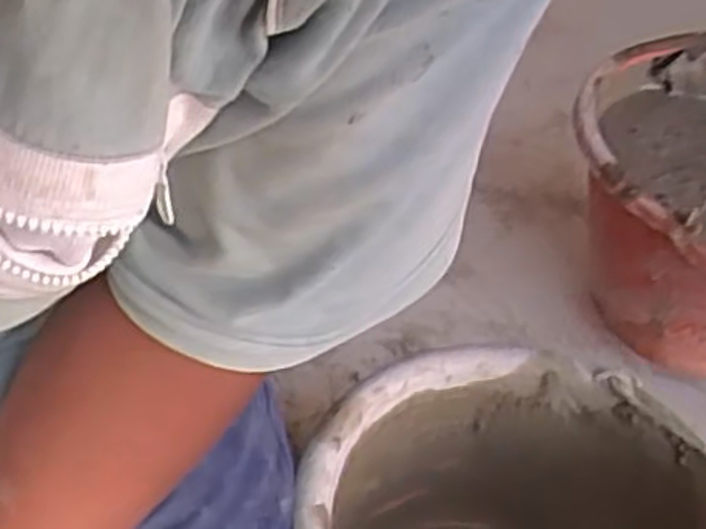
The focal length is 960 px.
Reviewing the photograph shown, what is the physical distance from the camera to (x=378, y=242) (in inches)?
14.42

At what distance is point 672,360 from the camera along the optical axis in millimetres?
764

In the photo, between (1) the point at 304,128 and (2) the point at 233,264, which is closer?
(1) the point at 304,128

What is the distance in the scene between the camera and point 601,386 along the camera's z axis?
595 mm

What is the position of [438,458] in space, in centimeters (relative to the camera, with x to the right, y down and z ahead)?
(5.5, 12.6, 62.3)

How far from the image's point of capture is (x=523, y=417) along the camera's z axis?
0.61 m

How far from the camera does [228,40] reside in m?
0.28

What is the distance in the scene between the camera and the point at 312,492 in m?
0.52

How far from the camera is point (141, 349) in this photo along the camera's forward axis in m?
0.39

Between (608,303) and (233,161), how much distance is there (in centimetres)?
48.5

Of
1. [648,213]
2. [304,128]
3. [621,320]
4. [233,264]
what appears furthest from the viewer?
[621,320]

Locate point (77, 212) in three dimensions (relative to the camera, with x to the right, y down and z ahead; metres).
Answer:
(-0.079, -0.015, 0.272)

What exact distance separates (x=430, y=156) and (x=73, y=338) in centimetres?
17.1

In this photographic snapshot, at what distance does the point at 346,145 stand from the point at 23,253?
0.11 m

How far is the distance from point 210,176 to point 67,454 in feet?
0.44

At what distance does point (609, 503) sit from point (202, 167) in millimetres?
393

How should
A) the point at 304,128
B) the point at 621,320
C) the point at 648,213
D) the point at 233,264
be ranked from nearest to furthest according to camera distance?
the point at 304,128 < the point at 233,264 < the point at 648,213 < the point at 621,320

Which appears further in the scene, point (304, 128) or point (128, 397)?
point (128, 397)

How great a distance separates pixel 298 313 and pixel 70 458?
0.370ft

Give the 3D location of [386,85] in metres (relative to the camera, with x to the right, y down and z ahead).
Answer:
(0.009, -0.054, 0.304)

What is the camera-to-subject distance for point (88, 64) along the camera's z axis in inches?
9.57

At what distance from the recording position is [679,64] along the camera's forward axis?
744mm

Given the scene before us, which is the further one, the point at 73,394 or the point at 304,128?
the point at 73,394
